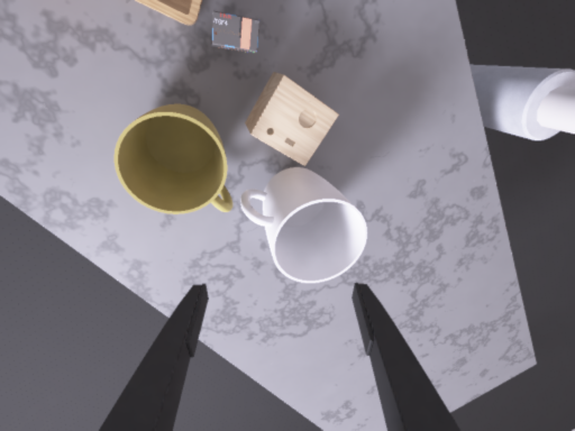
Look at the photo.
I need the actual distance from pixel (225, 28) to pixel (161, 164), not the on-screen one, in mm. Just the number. 171
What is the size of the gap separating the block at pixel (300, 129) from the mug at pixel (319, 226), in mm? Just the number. 14
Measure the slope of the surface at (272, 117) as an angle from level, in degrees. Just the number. 0
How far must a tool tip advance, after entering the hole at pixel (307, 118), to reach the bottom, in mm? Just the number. 4
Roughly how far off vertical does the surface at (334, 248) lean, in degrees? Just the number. 2
